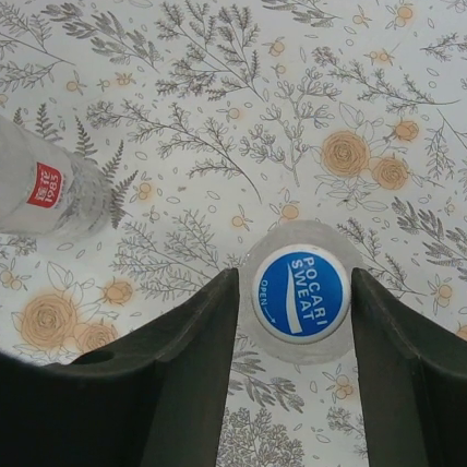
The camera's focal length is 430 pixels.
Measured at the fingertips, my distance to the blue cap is 0.016 metres.
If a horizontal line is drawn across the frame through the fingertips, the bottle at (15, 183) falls above it.
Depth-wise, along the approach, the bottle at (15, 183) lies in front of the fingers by 0.074 metres.
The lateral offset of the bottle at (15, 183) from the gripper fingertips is 0.144 metres left.
